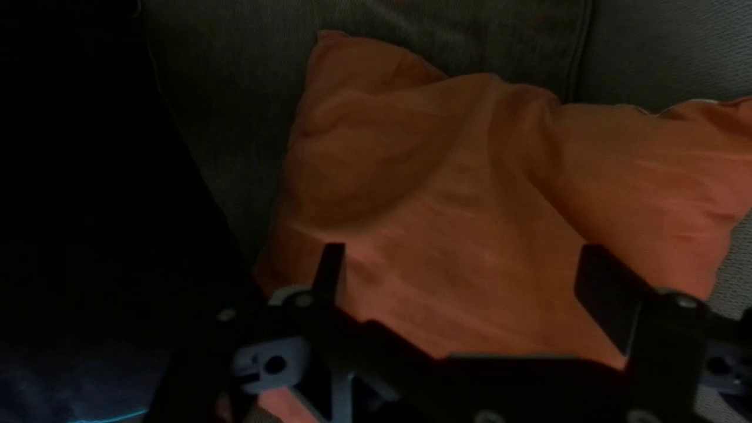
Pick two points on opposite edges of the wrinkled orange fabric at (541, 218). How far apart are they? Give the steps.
Actual span ≈ 33.2 cm
Edge pixels: (282, 178), (727, 248)
Apparent span = √((727 - 282)² + (248 - 178)²) = 450 px
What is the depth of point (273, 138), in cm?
47.5
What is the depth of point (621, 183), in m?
0.284
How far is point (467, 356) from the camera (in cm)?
9.9
